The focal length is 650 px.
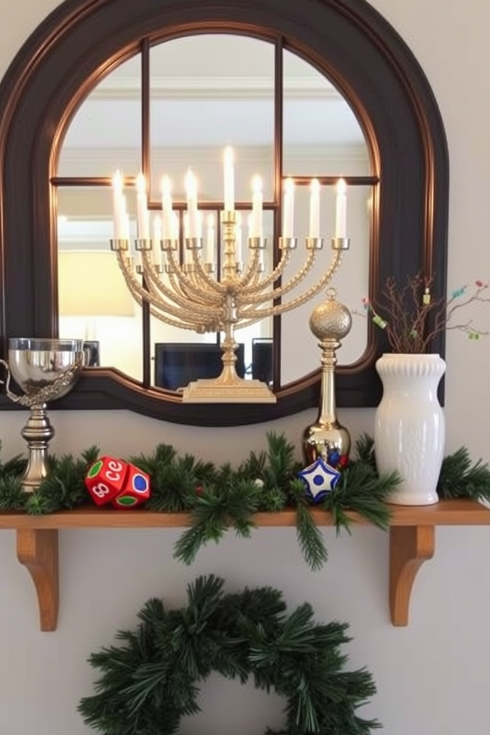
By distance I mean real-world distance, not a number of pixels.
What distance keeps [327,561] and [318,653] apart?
5.1 inches

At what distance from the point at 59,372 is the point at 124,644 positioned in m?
0.42

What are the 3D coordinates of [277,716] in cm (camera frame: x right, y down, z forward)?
(5, 52, 95)

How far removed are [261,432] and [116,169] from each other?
1.42 feet

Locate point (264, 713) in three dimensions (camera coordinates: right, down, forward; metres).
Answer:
(0.03, 0.51, 0.95)

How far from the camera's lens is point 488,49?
95 cm

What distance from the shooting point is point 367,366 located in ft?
3.06

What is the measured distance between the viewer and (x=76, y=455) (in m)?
0.93

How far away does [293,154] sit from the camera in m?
0.96

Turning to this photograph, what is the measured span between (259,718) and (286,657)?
0.15 m

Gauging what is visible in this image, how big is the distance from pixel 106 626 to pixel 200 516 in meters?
0.32

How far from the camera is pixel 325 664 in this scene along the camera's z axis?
87 cm

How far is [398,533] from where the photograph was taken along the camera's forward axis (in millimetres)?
915

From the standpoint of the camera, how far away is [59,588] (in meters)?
0.94

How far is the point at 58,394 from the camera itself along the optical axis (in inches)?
34.0

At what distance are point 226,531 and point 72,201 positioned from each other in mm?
528

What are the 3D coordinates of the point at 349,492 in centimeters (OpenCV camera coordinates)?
(13, 15, 80)

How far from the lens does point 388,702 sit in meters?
0.96
